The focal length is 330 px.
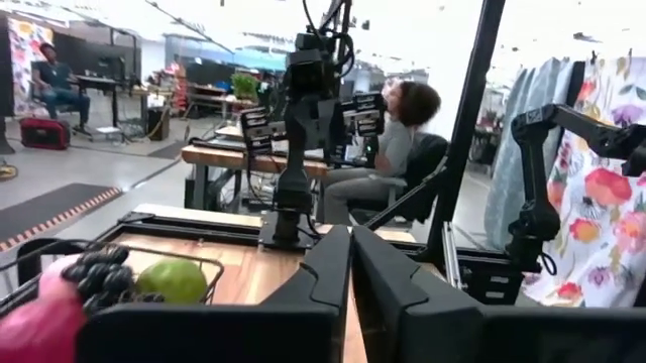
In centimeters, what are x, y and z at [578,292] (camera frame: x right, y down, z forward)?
(168.8, 72.4, 214.6)

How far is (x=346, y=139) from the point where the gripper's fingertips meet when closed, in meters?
0.330

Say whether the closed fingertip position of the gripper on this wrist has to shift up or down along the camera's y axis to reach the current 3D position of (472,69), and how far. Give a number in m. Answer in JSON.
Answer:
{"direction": "up", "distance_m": 0.260}

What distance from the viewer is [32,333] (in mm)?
256

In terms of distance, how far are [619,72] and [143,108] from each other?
565.1cm

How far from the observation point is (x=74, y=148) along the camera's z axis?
4353 mm

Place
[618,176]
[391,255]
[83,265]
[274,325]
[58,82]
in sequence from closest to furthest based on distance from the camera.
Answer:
[274,325]
[391,255]
[83,265]
[618,176]
[58,82]

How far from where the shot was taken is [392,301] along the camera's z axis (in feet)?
0.209

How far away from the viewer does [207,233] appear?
0.747 m

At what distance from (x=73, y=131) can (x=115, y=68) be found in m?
1.120

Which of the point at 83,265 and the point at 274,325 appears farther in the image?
the point at 83,265

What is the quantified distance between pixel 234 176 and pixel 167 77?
136.42 inches

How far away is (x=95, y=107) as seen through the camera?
4.962 m

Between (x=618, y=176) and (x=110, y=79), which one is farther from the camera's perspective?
(x=110, y=79)

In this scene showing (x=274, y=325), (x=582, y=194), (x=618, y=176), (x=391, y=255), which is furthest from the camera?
(x=582, y=194)

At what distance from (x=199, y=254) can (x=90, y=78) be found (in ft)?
17.751

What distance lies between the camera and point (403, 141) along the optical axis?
2.081 meters

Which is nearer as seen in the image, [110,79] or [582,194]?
[582,194]

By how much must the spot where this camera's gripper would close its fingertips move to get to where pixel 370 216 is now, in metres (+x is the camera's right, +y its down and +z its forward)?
(0.295, 0.195, 2.064)

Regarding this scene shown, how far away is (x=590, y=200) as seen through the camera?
222.7 cm

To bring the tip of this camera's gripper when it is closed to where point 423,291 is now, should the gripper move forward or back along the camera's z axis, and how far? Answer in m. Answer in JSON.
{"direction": "back", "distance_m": 0.047}

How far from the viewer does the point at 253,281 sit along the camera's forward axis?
61.6 centimetres

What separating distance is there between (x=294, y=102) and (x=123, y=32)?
18.985ft

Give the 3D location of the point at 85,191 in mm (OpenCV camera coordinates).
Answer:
(-2256, 66, 3044)

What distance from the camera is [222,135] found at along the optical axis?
2157mm

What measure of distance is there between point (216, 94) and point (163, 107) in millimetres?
857

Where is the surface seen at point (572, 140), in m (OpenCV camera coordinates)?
(1.861, -0.326, 2.426)
